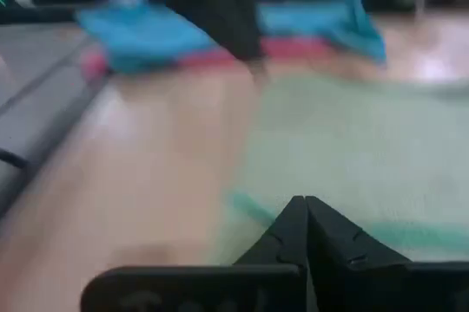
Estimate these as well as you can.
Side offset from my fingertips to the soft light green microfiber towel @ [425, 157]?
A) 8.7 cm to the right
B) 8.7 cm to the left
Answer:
A)
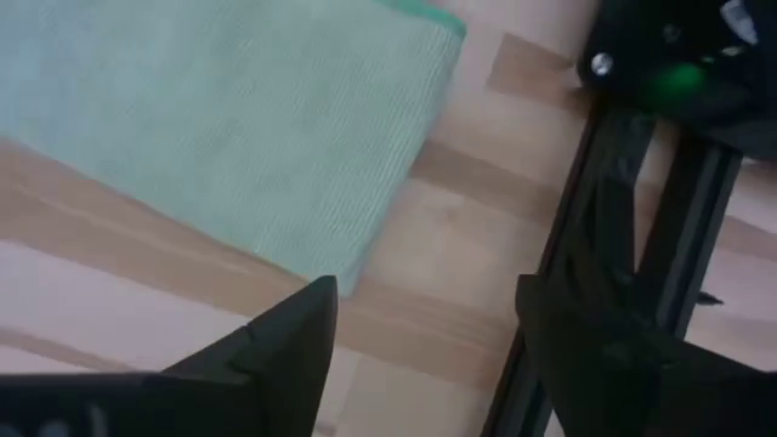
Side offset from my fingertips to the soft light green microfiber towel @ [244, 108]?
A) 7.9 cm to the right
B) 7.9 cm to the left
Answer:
B)
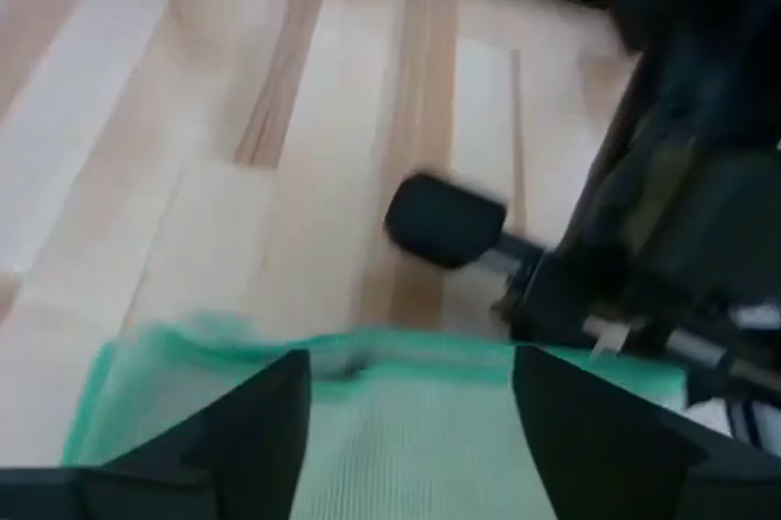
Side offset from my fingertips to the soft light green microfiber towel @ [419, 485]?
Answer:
1.1 cm to the right.
